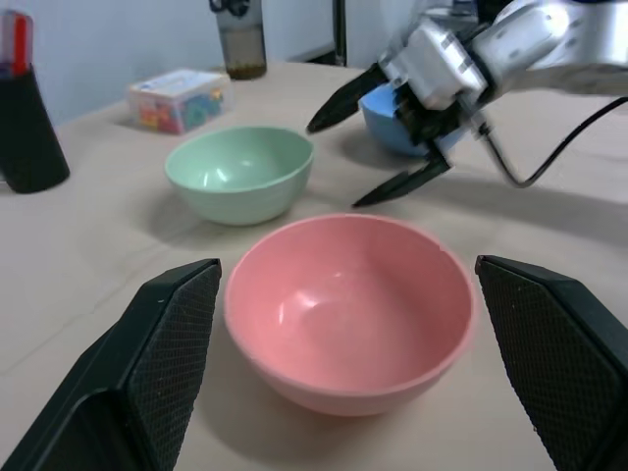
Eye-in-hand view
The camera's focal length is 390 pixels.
Measure the straight-line distance from the spot at pixel (x=486, y=242) to the spot at pixel (x=378, y=297). Report lengths in millimetres.

Roughly 115 mm.

Measure the straight-line distance from the spot at pixel (x=503, y=314) to the spot at pixel (x=577, y=388). Report lengths in millimetres.

Roughly 27 mm.

Measure the straight-line distance from the spot at pixel (x=616, y=201) to the spot at pixel (x=239, y=321). Report lengths in millimetres.

Roughly 359 mm.

The spot at pixel (x=486, y=242) and the spot at pixel (x=378, y=297): which one is nearer to the camera?

The spot at pixel (x=378, y=297).

Distance of the spot at pixel (x=196, y=346) from the lens, in millimetres?

Roughly 84 mm.

How far back from the lens is the spot at pixel (x=577, y=388), in millimetres?

Roughly 64 mm.

Tell me the distance between the camera and the spot at pixel (x=239, y=321). Report lengths in millimetres.

Roughly 220 mm.

